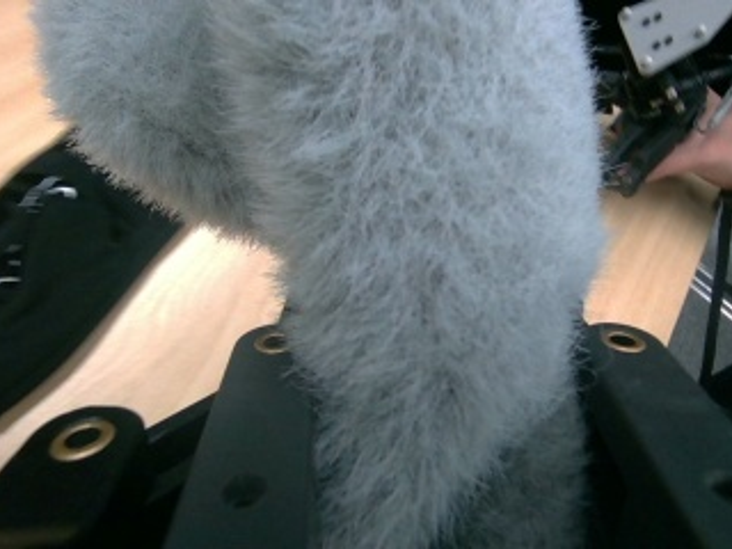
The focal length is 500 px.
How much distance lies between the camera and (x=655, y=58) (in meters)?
0.309

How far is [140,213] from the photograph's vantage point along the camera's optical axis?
30.2 centimetres

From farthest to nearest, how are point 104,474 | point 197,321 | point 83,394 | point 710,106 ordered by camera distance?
point 710,106 > point 197,321 > point 83,394 > point 104,474

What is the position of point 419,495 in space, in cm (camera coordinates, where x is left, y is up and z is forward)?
(-0.7, -2.9, 6.5)

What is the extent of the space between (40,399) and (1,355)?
1.12 inches

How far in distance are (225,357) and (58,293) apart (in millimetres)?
94

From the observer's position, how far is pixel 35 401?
0.257 metres

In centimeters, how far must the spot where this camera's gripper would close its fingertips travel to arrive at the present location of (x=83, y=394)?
23.0

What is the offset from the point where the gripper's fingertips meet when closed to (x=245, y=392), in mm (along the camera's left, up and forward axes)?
(31, -14, -41)

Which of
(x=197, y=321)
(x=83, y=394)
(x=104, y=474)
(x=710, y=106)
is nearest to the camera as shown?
(x=104, y=474)

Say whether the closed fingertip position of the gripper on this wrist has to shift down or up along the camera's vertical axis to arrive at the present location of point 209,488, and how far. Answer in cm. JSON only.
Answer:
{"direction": "down", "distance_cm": 2.0}

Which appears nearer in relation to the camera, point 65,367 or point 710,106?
point 65,367

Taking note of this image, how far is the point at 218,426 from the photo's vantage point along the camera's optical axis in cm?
6.2

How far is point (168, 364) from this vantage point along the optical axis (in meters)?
0.279

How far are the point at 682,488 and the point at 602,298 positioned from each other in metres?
0.356

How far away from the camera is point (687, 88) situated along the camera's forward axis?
0.323m

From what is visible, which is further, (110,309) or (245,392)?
(110,309)

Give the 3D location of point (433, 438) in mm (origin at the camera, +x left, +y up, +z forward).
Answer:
(-9, -21, 65)

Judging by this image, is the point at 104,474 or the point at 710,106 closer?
the point at 104,474

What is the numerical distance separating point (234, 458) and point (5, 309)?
0.870 ft

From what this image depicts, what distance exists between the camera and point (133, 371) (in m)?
0.274

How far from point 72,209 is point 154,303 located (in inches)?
2.77

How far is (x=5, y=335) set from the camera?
10.13 inches

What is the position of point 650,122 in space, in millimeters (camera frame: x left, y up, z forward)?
(-207, 111, 350)

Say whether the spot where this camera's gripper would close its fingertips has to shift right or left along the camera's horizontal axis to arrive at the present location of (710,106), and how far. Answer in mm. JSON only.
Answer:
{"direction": "right", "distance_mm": 231}

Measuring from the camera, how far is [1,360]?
0.254 m
